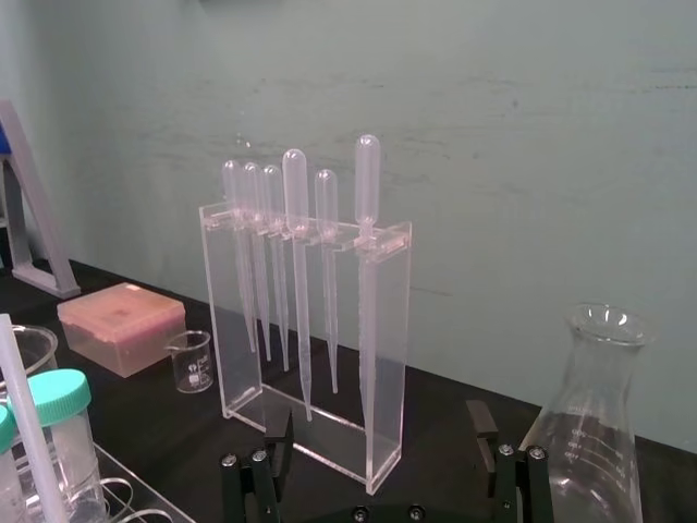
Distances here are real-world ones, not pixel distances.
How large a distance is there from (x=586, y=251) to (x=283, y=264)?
17.18 inches

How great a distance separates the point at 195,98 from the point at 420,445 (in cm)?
80.5

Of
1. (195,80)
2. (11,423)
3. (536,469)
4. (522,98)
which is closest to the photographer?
(536,469)

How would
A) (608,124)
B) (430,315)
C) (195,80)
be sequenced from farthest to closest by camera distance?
1. (195,80)
2. (430,315)
3. (608,124)

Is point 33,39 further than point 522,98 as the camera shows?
Yes

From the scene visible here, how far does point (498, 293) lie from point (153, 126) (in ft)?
2.702

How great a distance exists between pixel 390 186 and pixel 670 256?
386 mm

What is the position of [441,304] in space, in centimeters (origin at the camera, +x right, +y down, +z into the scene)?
(14.5, 5.9, 70.1)

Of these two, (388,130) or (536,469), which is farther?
(388,130)

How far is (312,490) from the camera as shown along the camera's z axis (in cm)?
30.2

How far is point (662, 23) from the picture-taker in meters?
0.455

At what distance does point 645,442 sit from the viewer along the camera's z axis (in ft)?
1.127

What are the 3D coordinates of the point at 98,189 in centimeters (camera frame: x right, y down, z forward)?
(-69.6, -21.8, 116.4)

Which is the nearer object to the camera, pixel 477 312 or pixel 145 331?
pixel 145 331

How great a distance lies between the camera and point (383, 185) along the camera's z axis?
69.8 cm

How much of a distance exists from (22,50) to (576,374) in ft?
5.027

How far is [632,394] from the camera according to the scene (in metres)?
0.574

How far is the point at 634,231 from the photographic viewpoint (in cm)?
52.2

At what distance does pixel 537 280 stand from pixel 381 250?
17.00 inches

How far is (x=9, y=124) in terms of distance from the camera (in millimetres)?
569

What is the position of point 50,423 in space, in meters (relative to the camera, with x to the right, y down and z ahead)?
(-0.147, 0.075, 0.206)

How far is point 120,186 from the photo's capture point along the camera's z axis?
1.107 m

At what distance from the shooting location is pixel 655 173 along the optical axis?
19.47 inches
